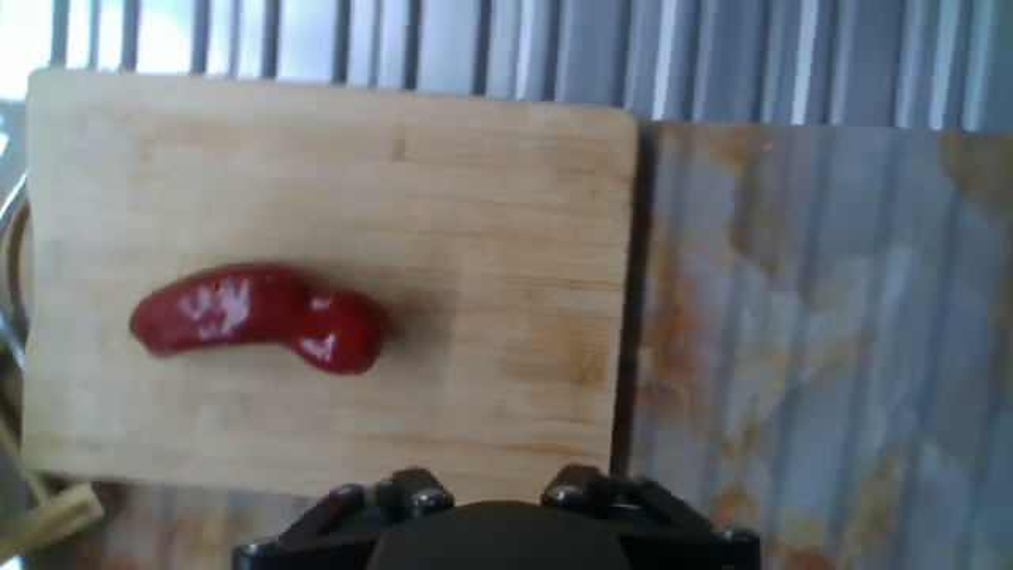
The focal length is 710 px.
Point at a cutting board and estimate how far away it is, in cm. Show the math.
Location: (440, 200)
Edge pixels: (34, 268), (620, 314)
Apparent size = √((620 - 34)² + (314 - 268)²) = 588 px
Actual size ≈ 32.9 cm
Depth = focal length · actual size / apparent size = 710 · 32.9 / 588 = 39.7 cm
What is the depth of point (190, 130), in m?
0.39
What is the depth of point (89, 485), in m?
0.41
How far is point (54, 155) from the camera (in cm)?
39.5
